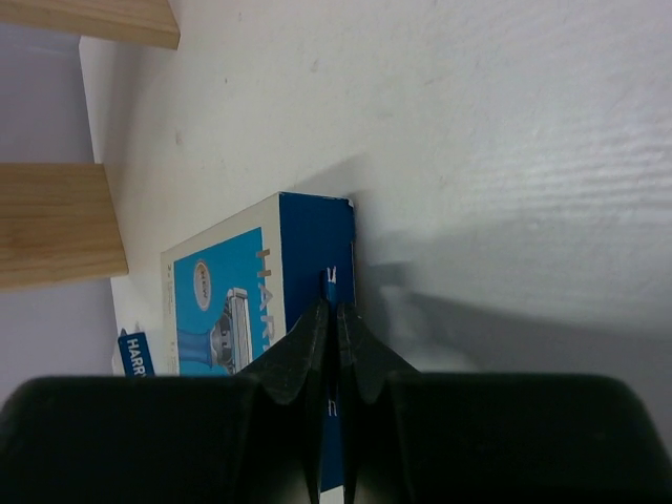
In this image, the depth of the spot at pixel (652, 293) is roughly 0.09 metres.
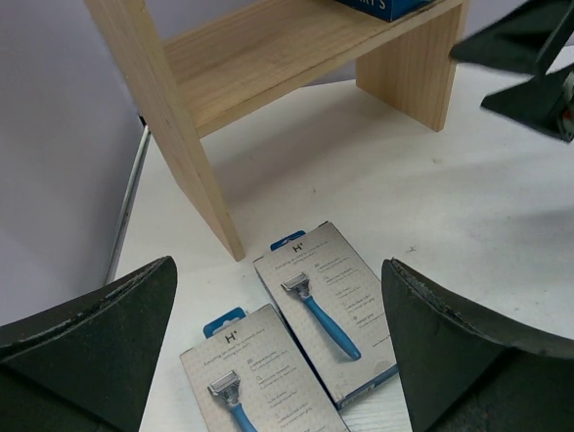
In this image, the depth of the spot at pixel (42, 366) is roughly 0.07 metres.
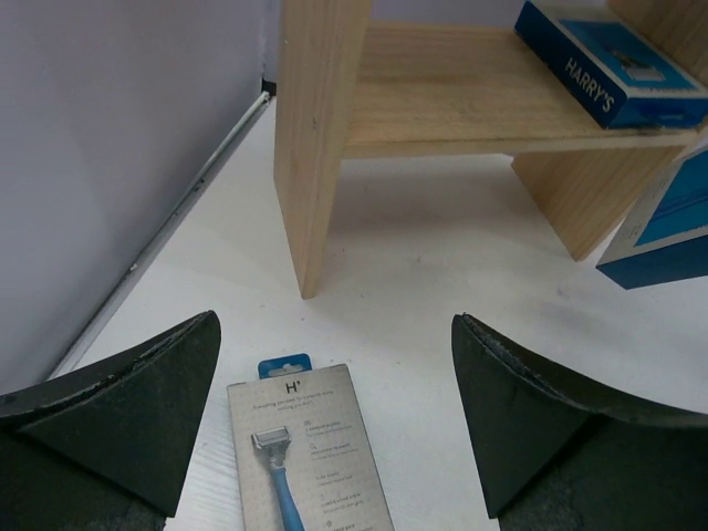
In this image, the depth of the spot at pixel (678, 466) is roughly 0.05 metres.
